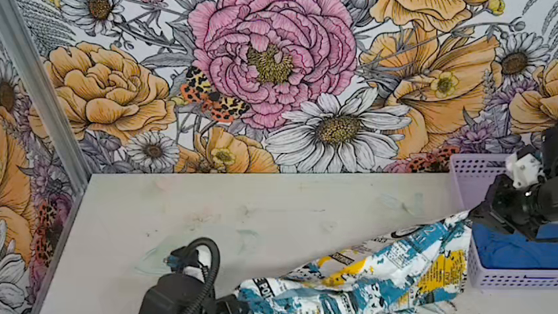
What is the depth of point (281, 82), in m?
1.07
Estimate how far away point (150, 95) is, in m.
1.10
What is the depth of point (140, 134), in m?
1.18
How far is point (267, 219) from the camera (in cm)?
115.6
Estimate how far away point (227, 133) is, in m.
1.18
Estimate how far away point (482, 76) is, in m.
1.06
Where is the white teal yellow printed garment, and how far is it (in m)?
(303, 311), 0.768 m
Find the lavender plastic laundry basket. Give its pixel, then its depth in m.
(475, 175), 1.207 m
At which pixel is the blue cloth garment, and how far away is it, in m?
(503, 247), 1.054 m
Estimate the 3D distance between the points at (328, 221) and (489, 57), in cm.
48.5
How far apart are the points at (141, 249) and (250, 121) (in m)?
0.38
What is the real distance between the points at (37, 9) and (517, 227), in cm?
94.1
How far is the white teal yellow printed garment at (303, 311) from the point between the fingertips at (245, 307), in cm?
9.2
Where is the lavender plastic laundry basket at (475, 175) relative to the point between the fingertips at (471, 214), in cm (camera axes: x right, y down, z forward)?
13.2, -10.0, 35.9
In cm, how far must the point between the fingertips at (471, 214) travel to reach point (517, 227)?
10.4
